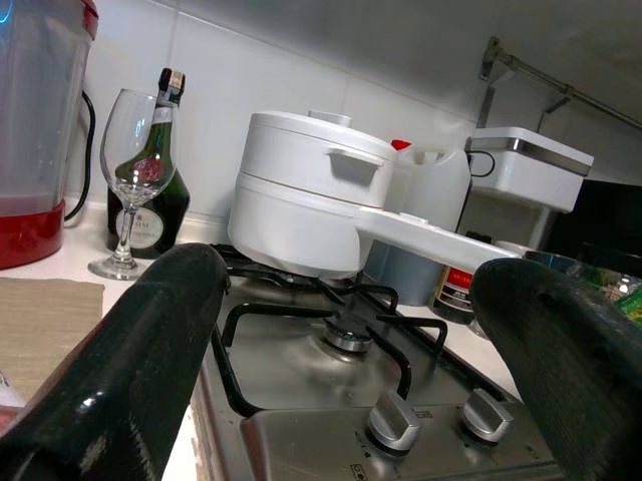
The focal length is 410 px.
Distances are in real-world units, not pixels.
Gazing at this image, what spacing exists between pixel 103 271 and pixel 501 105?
76.0 centimetres

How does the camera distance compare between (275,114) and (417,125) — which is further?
(417,125)

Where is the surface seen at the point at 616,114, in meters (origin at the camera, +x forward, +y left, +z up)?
(0.901, -0.673, 0.282)

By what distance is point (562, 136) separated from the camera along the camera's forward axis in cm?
87.0

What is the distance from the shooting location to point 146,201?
469 millimetres

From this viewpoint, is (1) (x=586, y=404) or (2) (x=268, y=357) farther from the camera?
(2) (x=268, y=357)

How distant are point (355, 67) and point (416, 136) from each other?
6.83 inches

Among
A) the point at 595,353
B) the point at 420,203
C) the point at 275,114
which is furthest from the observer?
the point at 420,203

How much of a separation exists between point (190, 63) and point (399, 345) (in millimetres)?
469

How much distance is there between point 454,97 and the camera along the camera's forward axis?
2.484ft

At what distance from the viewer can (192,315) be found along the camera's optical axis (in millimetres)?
76

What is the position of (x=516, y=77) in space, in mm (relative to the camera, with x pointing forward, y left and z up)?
(795, -394, 323)

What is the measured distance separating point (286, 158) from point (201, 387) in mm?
260

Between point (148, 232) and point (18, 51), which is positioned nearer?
point (18, 51)

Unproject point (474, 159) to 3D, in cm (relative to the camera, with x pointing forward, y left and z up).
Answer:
(74.4, -29.1, 14.8)

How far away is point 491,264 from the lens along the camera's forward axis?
0.094 meters

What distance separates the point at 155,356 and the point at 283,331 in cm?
31.2

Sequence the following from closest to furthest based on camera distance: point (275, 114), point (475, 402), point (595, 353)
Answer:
point (595, 353) → point (475, 402) → point (275, 114)

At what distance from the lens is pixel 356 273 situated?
48.7cm

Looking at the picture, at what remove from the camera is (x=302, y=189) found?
43.8cm

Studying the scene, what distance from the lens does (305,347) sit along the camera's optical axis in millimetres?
346

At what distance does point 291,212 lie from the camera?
441 mm

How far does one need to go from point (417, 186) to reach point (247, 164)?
0.831 ft
